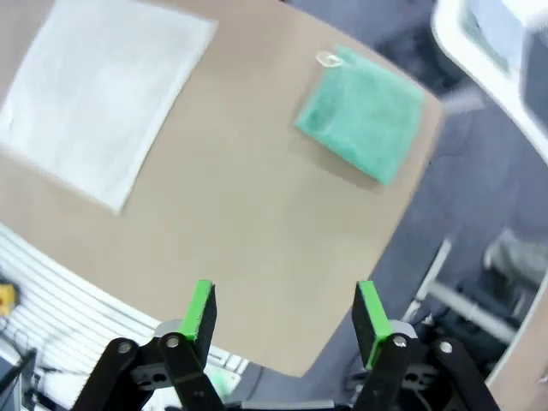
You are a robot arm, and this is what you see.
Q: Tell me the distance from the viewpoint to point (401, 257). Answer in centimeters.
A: about 152.6 centimeters
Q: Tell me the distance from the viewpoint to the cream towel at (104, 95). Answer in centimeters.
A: about 43.5 centimeters
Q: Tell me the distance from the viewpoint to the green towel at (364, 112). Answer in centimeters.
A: about 47.2 centimeters
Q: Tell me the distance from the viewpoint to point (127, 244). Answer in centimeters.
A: about 47.2 centimeters
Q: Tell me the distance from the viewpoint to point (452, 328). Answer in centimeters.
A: about 144.4 centimeters
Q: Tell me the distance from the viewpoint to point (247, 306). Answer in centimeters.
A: about 51.3 centimeters
